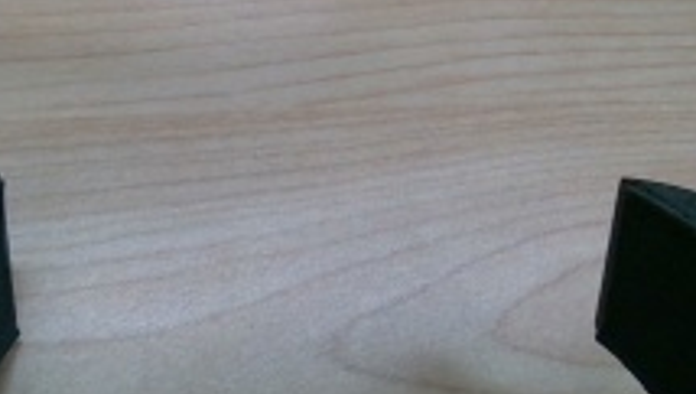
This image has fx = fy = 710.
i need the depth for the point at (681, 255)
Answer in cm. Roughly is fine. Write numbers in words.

Nine centimetres

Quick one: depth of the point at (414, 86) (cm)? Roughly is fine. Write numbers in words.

Fourteen centimetres

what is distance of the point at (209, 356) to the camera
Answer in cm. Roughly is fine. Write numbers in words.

Eleven centimetres

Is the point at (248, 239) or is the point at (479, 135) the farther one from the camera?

The point at (479, 135)

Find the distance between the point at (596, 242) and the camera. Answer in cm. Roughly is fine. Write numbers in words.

Fourteen centimetres

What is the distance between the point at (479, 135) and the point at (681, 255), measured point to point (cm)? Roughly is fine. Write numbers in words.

Six centimetres

